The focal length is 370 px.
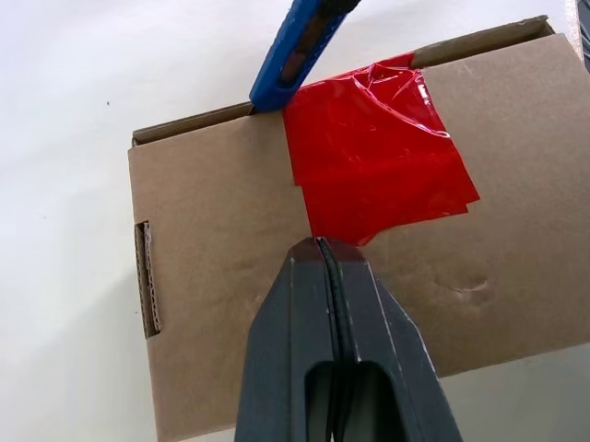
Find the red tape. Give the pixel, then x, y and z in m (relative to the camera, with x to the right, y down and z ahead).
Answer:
(373,148), at (0.024, -0.023, 0.110)

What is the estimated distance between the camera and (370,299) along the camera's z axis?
6.6 centimetres

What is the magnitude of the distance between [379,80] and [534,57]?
0.049 m

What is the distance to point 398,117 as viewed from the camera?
113 mm

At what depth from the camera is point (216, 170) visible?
0.374 ft

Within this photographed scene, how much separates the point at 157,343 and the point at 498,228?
98mm

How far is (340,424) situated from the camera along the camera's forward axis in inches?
2.42

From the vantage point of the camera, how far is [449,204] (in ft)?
0.334

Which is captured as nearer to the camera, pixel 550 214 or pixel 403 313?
pixel 403 313

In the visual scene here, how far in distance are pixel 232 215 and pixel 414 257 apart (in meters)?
0.053

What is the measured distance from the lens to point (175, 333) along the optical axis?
98 millimetres

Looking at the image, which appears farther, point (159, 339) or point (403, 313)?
point (159, 339)

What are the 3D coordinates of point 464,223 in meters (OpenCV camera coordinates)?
(0.047, 0.000, 0.101)

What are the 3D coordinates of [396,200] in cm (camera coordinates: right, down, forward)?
(2.9, -0.7, 10.3)

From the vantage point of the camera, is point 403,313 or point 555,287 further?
point 555,287

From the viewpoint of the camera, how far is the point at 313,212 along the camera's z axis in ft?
0.348

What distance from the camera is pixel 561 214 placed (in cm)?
9.8

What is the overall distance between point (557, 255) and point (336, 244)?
59mm
